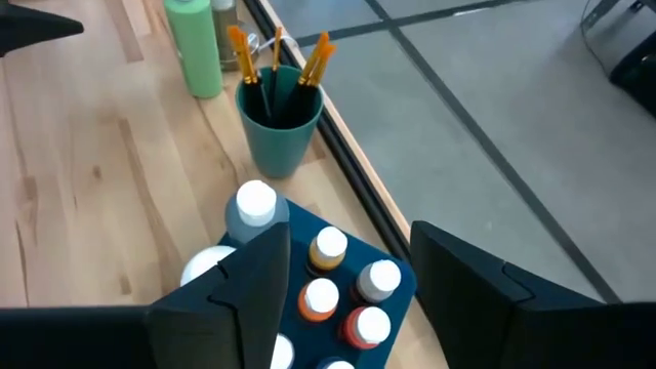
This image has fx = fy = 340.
**Question:** In the camera image, is it false that the teal cup isn't on the white-capped bottle at (379, 278)'s right?
**Answer:** no

**Question:** If the arm carries something sideways from the white-capped bottle at (379, 278) to the teal cup, which direction does it move across the picture, left or right?
**Answer:** left

**Question:** To keep clear of the white cap at (256, 195), should the operator jog the gripper to the right or left, as seen in the camera image?
**Answer:** right

**Question:** From the camera's view, does the white cap at (256, 195) add to the count of things on the gripper's left side?
**Answer:** yes

